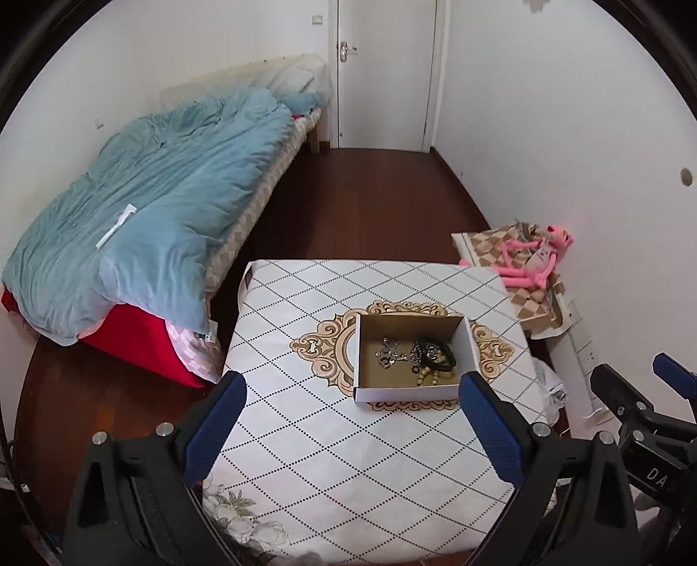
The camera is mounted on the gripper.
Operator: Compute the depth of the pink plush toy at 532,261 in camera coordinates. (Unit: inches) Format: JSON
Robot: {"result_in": 31.8}
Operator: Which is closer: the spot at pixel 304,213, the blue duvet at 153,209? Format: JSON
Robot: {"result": "blue duvet at 153,209"}
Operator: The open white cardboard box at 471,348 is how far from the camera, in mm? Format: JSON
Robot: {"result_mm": 367}
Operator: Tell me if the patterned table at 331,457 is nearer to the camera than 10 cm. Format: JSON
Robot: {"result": false}
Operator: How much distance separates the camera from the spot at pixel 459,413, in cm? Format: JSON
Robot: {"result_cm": 37.1}
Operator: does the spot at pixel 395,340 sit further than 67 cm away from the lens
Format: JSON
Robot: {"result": false}
